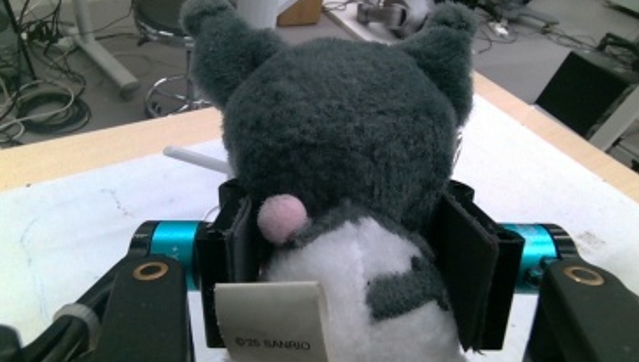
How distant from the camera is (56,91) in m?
1.354

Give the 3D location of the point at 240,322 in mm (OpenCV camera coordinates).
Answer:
(-14, 26, 67)

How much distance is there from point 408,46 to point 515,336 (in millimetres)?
296

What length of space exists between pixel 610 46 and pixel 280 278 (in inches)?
151.18

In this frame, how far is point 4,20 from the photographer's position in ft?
3.896

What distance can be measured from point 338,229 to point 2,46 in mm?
1627

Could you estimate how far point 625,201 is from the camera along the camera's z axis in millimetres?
476

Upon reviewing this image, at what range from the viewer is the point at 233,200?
0.285ft

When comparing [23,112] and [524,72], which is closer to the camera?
[23,112]

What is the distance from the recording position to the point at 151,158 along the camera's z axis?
36.1 centimetres

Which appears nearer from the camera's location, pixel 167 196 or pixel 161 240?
pixel 161 240

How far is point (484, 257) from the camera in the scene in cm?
7.4

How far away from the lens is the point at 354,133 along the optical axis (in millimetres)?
80

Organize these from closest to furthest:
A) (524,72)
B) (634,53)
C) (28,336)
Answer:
1. (28,336)
2. (524,72)
3. (634,53)

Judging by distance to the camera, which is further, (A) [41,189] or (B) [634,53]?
(B) [634,53]

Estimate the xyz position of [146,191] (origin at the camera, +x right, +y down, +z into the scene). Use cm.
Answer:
(-15.3, 0.9, 33.0)

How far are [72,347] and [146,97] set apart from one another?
4.679 ft

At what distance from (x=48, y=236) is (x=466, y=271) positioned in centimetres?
31.1

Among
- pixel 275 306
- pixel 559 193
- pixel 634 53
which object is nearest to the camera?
pixel 275 306

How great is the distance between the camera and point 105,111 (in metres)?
1.362

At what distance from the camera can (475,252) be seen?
77mm

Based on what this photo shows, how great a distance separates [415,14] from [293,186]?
7.733ft

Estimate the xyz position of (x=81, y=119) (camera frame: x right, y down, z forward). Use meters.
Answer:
(-0.837, -0.216, 1.301)
